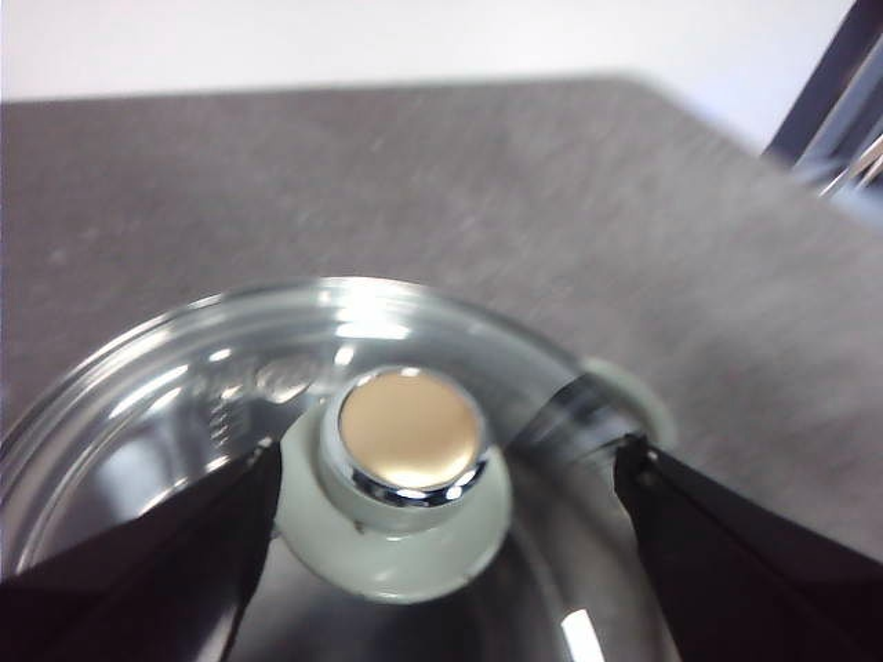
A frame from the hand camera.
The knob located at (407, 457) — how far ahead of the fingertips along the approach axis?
2.7 cm
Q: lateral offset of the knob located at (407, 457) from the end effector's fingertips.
left: 1.2 cm
